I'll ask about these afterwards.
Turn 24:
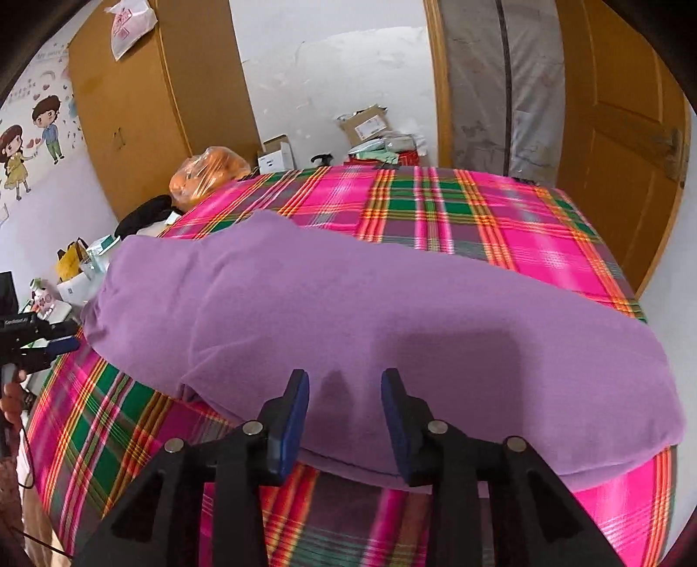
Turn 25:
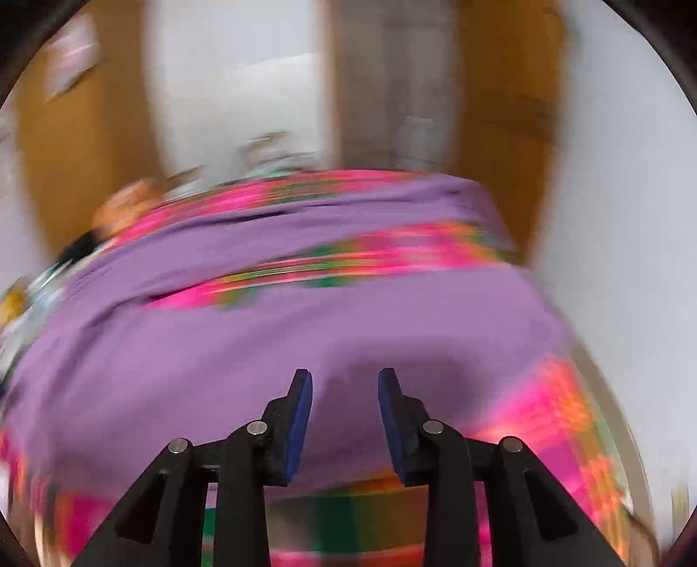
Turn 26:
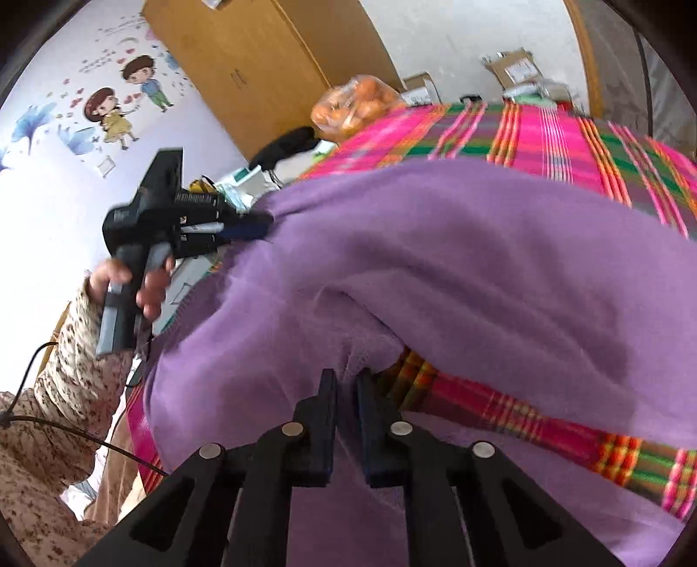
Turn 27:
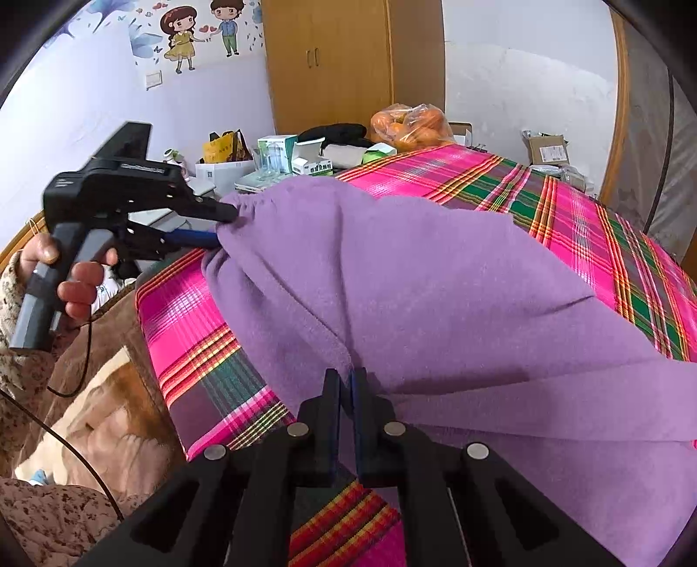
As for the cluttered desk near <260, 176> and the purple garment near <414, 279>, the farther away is the cluttered desk.
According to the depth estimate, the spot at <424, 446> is three inches from the camera.
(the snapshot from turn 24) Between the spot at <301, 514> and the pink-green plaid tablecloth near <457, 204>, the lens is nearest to the spot at <301, 514>.
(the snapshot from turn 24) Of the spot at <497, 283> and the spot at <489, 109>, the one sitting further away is the spot at <489, 109>.
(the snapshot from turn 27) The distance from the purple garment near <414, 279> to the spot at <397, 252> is one inch.
